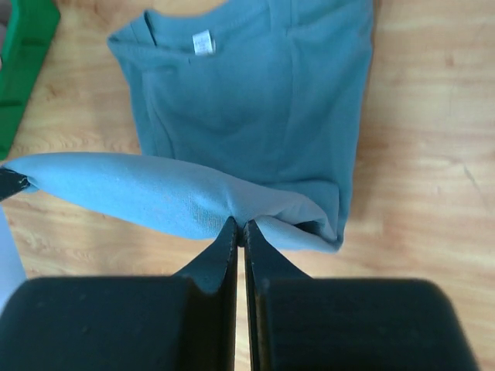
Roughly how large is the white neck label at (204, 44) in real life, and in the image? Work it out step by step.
Physical span ≈ 2.2 cm
Endpoints: (202, 32), (206, 54)
Span in the image = √((206 − 202)² + (54 − 32)²) = 22 px
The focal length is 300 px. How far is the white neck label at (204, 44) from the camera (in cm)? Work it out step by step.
Distance from the camera = focal length × physical span / span in the image = 300 × 2.2 / 22 = 30.0 cm
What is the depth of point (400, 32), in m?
0.24
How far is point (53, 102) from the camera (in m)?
0.46
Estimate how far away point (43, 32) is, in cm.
39.5
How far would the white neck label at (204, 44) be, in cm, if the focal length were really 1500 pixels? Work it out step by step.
Distance from the camera = focal length × physical span / span in the image = 1500 × 2.2 / 22 = 150.0 cm
